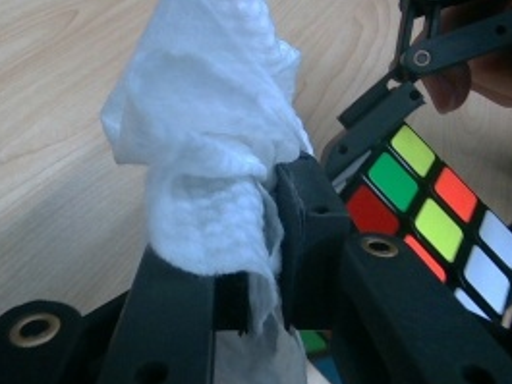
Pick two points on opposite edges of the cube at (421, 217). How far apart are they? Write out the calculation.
True size ~ 5.6 cm
Edge pixels: (362, 158), (505, 301)
Size in the image = sqrt((505 - 362)**2 + (301 - 158)**2) = 202 px
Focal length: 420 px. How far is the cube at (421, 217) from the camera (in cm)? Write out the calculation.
Distance = focal length * true size / size in the image = 420 * 5.6 / 202 = 11.6 cm
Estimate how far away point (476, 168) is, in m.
0.304
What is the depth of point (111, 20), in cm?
29.2
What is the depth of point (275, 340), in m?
0.080
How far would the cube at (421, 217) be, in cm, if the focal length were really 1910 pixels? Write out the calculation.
Distance = focal length * true size / size in the image = 1910 * 5.6 / 202 = 53.0 cm
